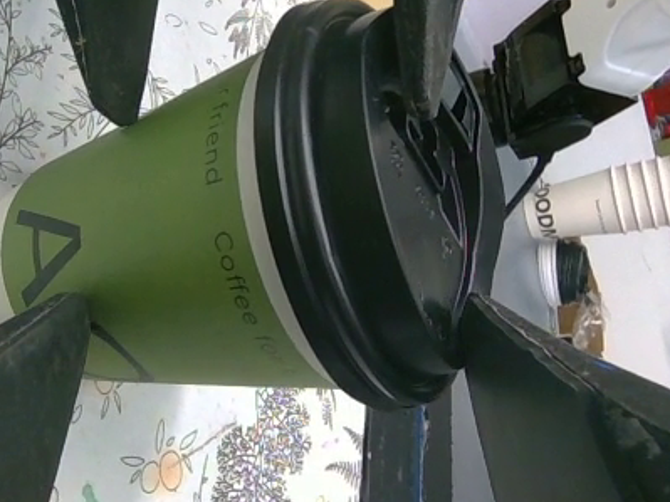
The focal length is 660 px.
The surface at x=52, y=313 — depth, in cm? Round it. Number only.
12
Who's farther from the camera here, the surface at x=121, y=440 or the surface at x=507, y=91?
surface at x=507, y=91
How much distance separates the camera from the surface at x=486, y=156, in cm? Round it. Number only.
16
